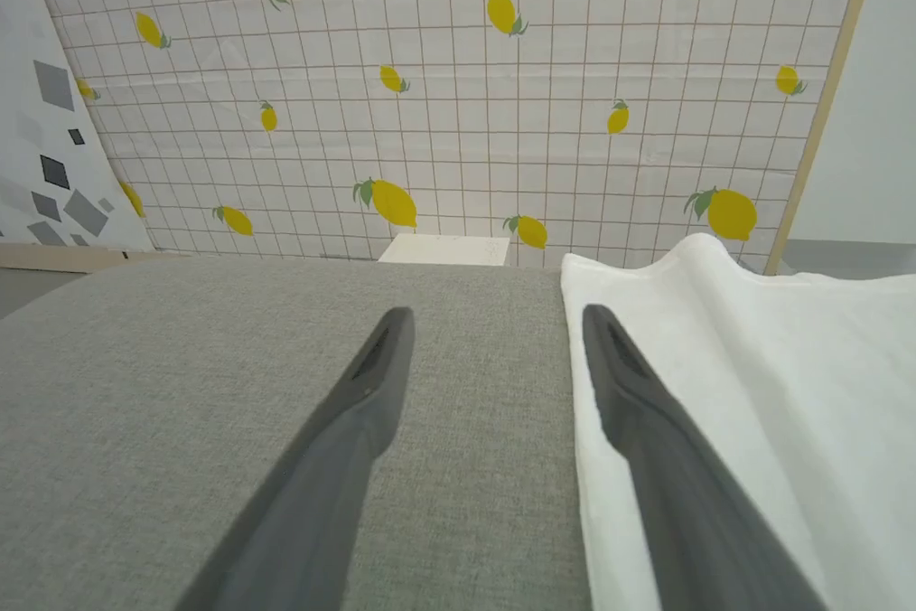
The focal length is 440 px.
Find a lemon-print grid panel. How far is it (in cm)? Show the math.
Position in the image: (464, 115)
Edge pixels: (95, 125), (820, 125)
Size in pixels = 820 − 95 = 725 px
Real size ≈ 127.4 cm
Depth = focal length × real size ÷ size in pixels = 440 × 127.4 ÷ 725 = 77.3 cm
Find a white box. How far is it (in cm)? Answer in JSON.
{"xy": [445, 249], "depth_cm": 81.6}
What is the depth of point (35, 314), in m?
0.297
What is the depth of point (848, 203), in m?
0.874
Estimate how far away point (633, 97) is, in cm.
67.4
